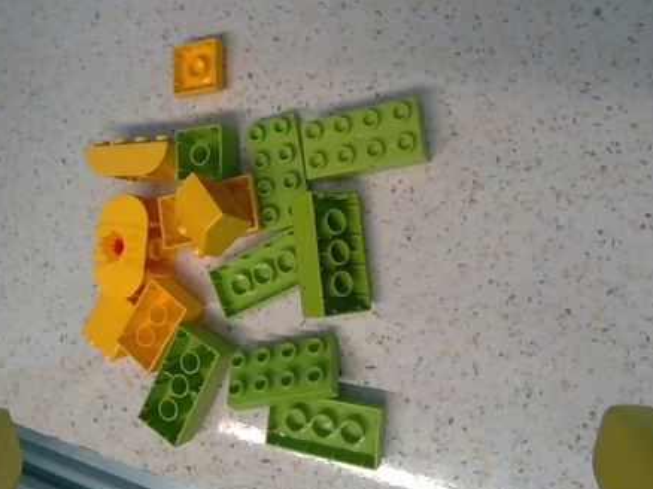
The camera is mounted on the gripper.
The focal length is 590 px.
Prompt: In image coordinates, is the orange lego at pixel 166,306 located right or left of the green lego at pixel 377,137?
Response: Left

Prompt: So in this shot, is the orange lego at pixel 166,306 right or left of the green brick at pixel 291,370?
Response: Left

Prompt: Given the green lego at pixel 377,137, is the green brick at pixel 291,370 down or up from it in the picture?
Response: Down

Prompt: Which way does the orange lego at pixel 166,306 have to go in the picture to reach the green lego at pixel 377,137? Up or down?
Response: Up

